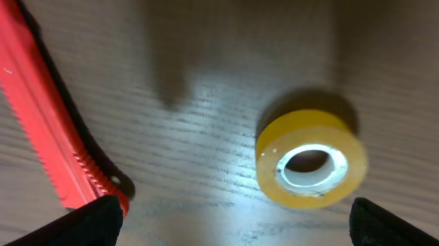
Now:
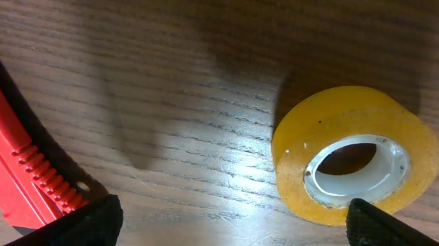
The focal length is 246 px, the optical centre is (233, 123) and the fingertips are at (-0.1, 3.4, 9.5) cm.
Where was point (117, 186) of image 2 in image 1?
[141, 179]
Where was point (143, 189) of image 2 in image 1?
[160, 182]
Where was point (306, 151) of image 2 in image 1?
[275, 155]
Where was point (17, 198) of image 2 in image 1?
[71, 187]
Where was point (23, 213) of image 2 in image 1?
[74, 198]
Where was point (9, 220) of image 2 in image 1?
[63, 203]
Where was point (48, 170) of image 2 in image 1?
[94, 167]
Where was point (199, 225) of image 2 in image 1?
[202, 211]
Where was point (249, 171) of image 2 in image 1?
[239, 170]
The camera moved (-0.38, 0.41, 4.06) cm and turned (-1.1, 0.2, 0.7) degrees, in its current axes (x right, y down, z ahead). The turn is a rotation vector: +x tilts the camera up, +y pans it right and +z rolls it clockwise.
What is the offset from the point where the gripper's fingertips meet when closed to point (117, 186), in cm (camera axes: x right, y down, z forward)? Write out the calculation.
In image 1: (141, 179)
Lens distortion: small
Corrected for the turn = (141, 179) rotated by (1.1, -0.2, -0.7) degrees = (141, 175)
Parallax in x = 141 - 117 = 24 px
Pixels from centre = 141 - 233 = -92 px
Depth = (focal length × move right - pixels from centre × move ahead) / parallax = (246 × (-0.38) - (-92) × 4.06) / 24 = (-93.48 - (-373.52)) / 24 = 280.04 / 24 = 11.7 cm
Right of the camera = (x - centre x) × depth / focal length = (117 - 233) × 11.7 / 246 = -5.5 cm
Down from the camera = (y - centre y) × depth / focal length = (186 - 123) × 11.7 / 246 = 3.0 cm
From the fingertips = (right, down, depth) - fingertips = (-5.5, 3.0, 11.7) - (-0.1, 3.4, 9.5) = (-5.4, -0.4, 2.2) cm
Is that point where the fingertips would close? no
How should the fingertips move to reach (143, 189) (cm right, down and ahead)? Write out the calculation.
In image 1: (160, 182)
Lens distortion: small
Corrected for the turn = (160, 182) rotated by (1.1, -0.2, -0.7) degrees = (160, 178)
Parallax in x = 160 - 143 = 17 px
Pixels from centre = 160 - 233 = -73 px
Depth = (focal length × move right - pixels from centre × move ahead) / parallax = (246 × (-0.38) - (-73) × 4.06) / 17 = (-93.48 - (-296.38)) / 17 = 202.9 / 17 = 11.9 cm
Right of the camera = (x - centre x) × depth / focal length = (143 - 233) × 11.9 / 246 = -4.4 cm
Down from the camera = (y - centre y) × depth / focal length = (189 - 123) × 11.9 / 246 = 3.2 cm
From the fingertips = (right, down, depth) - fingertips = (-4.4, 3.2, 11.9) - (-0.1, 3.4, 9.5) = (-4.3, -0.2, 2.4) cm
Is that point where the fingertips would close? no
